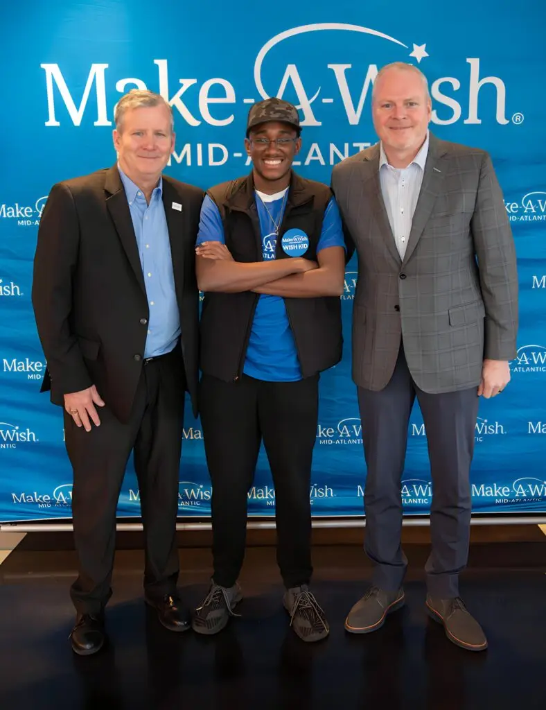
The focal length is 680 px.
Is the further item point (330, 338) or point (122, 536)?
point (122, 536)

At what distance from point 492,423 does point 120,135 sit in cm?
211

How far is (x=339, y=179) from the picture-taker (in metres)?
2.42

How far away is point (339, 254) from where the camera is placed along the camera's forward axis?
2.31 metres

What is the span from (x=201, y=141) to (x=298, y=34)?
61 centimetres

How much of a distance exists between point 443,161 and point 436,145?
66 mm

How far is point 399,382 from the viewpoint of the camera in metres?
2.41

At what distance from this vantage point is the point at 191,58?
9.52ft

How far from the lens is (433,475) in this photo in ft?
8.16

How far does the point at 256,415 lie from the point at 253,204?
74 cm

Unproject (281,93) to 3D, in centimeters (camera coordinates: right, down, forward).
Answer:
(4, -113, 293)

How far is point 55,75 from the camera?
2906 millimetres

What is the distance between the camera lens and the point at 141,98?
2.18 metres

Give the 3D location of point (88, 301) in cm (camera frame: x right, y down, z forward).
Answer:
(-61, -17, 223)

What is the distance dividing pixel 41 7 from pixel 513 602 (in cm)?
313

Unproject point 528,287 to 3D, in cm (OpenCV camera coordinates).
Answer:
(116, -31, 308)

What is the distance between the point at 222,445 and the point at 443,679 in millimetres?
1069

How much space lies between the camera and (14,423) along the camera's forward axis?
10.6 ft

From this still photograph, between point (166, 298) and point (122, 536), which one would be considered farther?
point (122, 536)

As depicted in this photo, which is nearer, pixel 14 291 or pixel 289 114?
pixel 289 114

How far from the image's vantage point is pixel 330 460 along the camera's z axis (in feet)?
10.7
